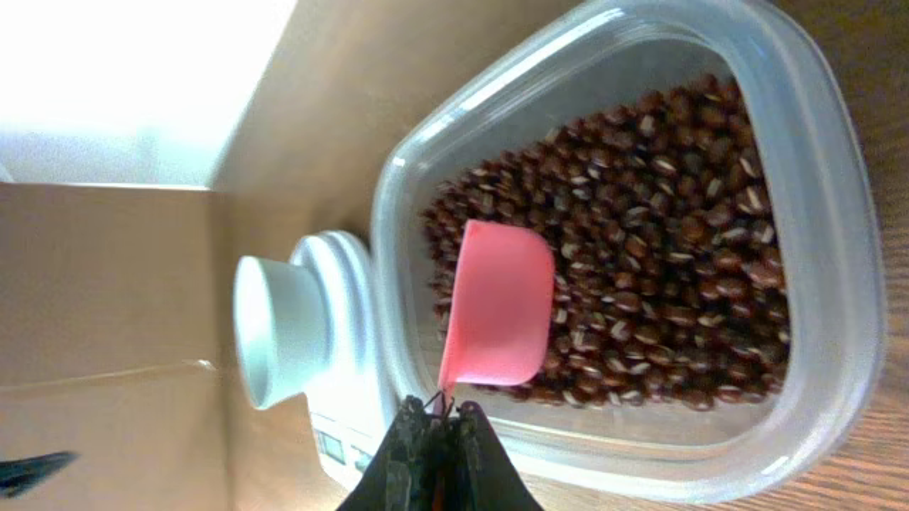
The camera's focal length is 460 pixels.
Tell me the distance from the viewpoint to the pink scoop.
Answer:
about 4.3 inches
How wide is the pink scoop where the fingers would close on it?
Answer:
about 1.0 inches
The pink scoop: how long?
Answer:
about 1.5 inches
